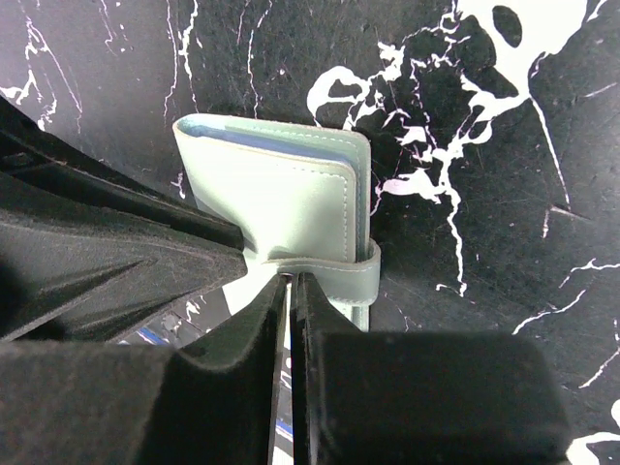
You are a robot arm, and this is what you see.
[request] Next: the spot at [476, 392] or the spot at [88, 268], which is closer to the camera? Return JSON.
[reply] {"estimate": "spot at [476, 392]"}
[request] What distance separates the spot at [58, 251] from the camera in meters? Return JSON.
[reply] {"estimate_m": 0.114}
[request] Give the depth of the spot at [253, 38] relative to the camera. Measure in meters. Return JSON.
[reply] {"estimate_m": 0.118}
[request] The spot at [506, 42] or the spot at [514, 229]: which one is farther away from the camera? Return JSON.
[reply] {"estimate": "spot at [514, 229]"}
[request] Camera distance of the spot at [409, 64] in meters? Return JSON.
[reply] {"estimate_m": 0.101}
